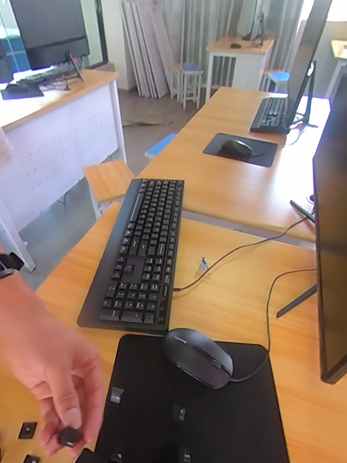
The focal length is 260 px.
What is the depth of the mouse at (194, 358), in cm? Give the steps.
Edge pixels: (165, 335), (231, 378)
Physical size ~ 12.0 cm
Size in the image = sqrt((231 - 165)**2 + (378 - 335)**2) = 79 px
Depth = focal length * physical size / size in the image = 260 * 12.0 / 79 = 39.5 cm
